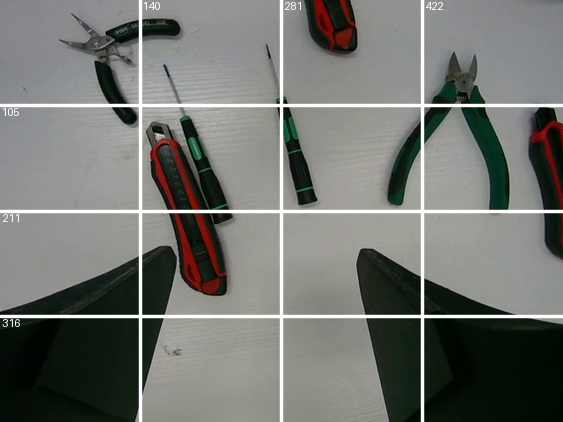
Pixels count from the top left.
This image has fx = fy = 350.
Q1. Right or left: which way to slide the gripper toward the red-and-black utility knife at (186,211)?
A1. left

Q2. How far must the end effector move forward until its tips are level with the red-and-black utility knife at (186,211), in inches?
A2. 4.3 inches

